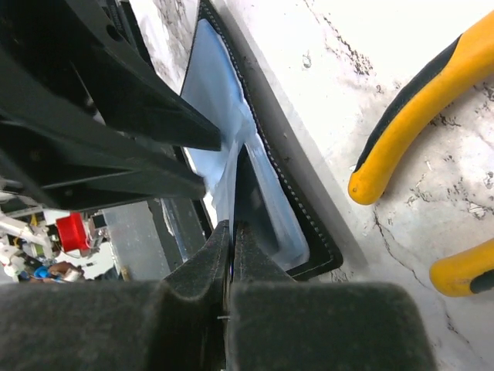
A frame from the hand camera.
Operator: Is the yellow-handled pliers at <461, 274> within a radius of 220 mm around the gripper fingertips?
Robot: Yes.
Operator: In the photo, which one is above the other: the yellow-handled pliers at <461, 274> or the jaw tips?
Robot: The jaw tips.
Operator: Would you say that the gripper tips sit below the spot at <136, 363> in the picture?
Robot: No.
